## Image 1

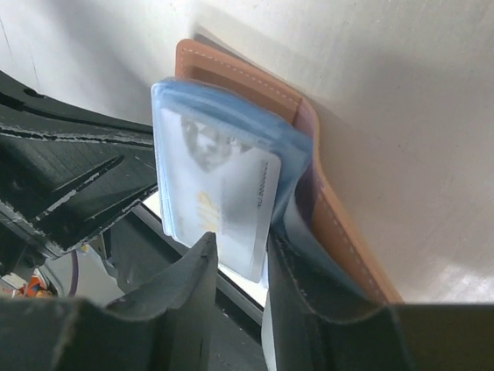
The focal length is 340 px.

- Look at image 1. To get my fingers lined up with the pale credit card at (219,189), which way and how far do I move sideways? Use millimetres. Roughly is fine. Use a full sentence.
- The side offset from the fingertips to the pale credit card at (219,189) works out to 10 millimetres left.
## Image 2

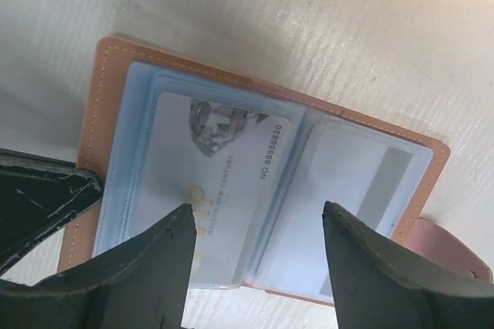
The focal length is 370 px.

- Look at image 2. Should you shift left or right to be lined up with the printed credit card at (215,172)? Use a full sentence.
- To grasp the printed credit card at (215,172), the jaws have to slide left.
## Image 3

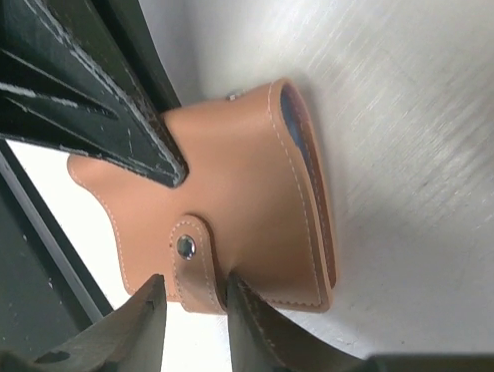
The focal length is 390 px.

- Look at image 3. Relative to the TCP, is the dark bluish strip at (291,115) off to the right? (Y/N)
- Y
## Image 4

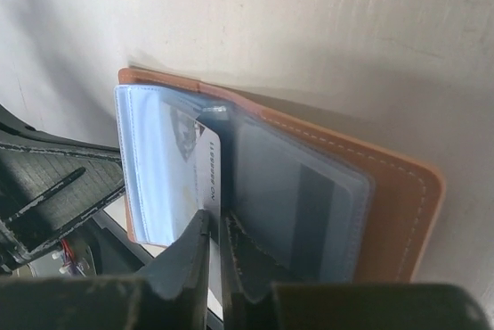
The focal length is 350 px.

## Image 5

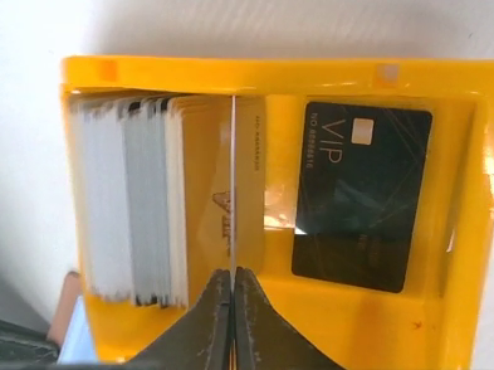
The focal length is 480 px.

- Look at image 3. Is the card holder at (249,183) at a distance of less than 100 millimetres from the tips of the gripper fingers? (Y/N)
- Y
